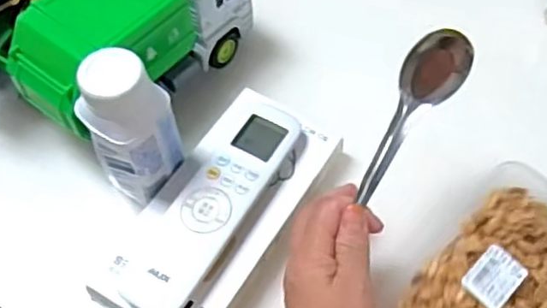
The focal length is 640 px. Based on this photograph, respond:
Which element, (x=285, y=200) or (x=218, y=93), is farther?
(x=218, y=93)

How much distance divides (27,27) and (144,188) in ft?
0.44

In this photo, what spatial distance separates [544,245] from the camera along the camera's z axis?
44.4 centimetres

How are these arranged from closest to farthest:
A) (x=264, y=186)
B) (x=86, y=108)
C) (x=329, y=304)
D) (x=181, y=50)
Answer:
(x=329, y=304) → (x=86, y=108) → (x=264, y=186) → (x=181, y=50)

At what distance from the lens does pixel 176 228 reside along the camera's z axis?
1.445ft

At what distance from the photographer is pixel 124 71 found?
39.8cm

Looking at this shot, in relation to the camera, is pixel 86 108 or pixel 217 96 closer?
pixel 86 108

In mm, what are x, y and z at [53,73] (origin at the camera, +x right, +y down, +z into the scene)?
(-148, -55, 455)

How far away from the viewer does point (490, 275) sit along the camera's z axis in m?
0.42

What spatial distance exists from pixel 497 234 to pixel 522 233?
0.058 feet

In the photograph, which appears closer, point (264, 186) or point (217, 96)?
point (264, 186)

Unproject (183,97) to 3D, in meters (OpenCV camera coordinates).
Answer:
(-0.073, -0.047, 0.539)

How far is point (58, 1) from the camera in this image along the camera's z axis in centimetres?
46.5

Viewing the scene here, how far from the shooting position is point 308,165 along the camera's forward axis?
1.592 feet

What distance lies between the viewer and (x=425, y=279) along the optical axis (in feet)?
1.40

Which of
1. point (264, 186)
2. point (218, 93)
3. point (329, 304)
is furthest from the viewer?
point (218, 93)

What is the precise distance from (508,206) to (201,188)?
220mm

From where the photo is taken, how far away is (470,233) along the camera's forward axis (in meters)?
0.45

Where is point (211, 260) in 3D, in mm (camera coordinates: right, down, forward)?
(-40, 69, 430)

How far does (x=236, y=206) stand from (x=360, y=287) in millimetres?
114

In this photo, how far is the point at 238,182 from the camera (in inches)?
18.01

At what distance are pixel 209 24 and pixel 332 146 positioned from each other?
0.450 feet

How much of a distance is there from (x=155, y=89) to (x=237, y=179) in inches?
3.49
